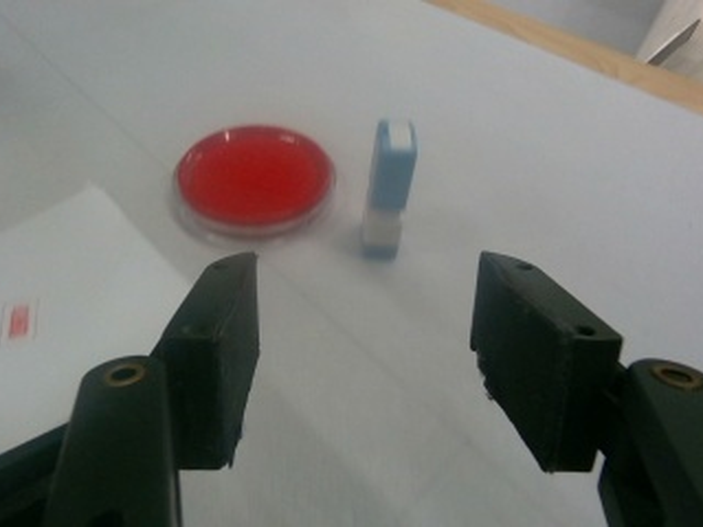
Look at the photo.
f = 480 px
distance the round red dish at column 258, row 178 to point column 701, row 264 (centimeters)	22
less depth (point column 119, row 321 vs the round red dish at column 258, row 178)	point column 119, row 321
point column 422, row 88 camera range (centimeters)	33
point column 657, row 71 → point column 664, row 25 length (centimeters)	139
